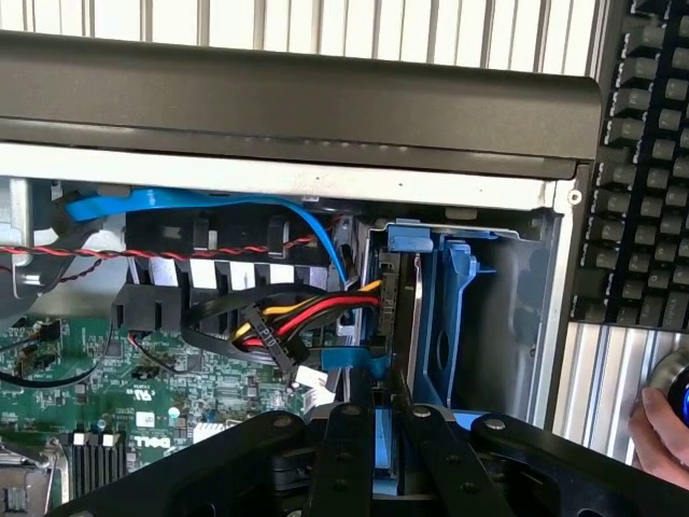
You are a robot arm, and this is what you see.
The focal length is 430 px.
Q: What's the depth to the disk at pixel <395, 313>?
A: approx. 170 millimeters
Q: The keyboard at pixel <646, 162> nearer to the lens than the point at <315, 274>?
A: no
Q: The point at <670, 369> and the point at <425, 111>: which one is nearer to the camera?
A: the point at <425, 111>
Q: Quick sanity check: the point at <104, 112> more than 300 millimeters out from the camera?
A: no
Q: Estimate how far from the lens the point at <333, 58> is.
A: approx. 145 millimeters
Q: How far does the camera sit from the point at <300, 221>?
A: approx. 211 millimeters
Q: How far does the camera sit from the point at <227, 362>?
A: approx. 311 millimeters
